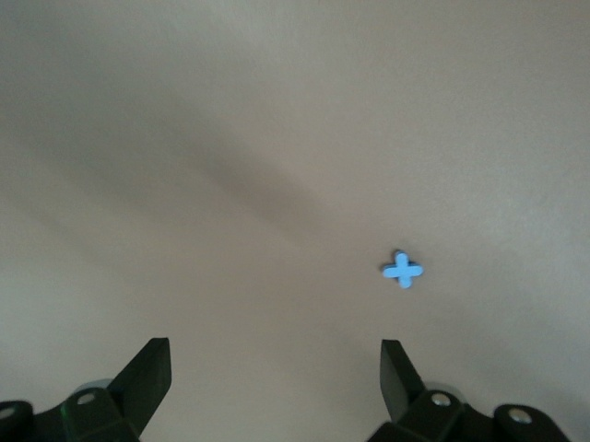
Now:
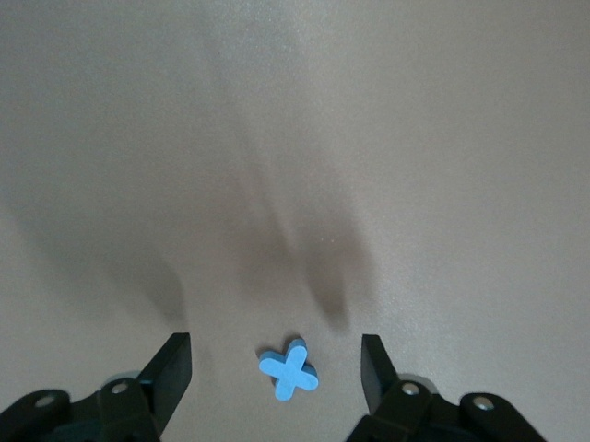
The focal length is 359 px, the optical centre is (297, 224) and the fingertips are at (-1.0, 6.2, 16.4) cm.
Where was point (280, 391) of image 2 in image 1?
[403, 283]
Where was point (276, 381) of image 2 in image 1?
[398, 279]
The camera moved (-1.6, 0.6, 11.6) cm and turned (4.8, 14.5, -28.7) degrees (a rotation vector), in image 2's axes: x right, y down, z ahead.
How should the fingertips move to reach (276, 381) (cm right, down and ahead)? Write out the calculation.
Same point in image 1: (398, 279)
Lens distortion: small
With the camera's turn undone = (398, 279) rotated by (-4.8, -14.5, 28.7) degrees = (264, 327)
Shift in y = 327 - 381 = -54 px
Pixels from centre = 327 - 224 = 103 px
Depth = (focal length * move down - pixels from centre * move ahead) / shift = (359 * 0.6 - 103 * 11.6) / (-54) = (215.4 - 1194.8) / (-54) = -979.4 / (-54) = 18.1 cm
Right of the camera = (x - centre x) * depth / focal length = (276 - 297) * 18.1 / 359 = -1.1 cm
Down from the camera = (y - centre y) * depth / focal length = (381 - 224) * 18.1 / 359 = 7.9 cm
Offset = (right, down, depth) - fingertips = (-1.1, 7.9, 18.1) - (-1.0, 6.2, 16.4) = (-0.1, 1.7, 1.7) cm
Between the fingers? no
